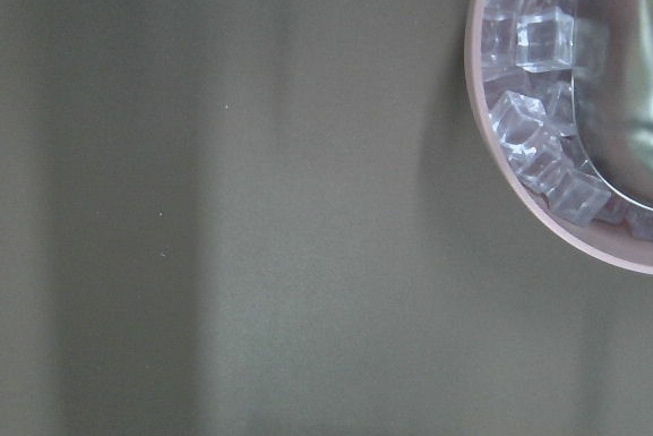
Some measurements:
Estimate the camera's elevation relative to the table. 304 millimeters
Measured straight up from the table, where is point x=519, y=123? 72 millimeters
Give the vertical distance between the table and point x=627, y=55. 82 millimeters
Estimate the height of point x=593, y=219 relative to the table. 65 millimeters
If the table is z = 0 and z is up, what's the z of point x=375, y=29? 0 millimeters
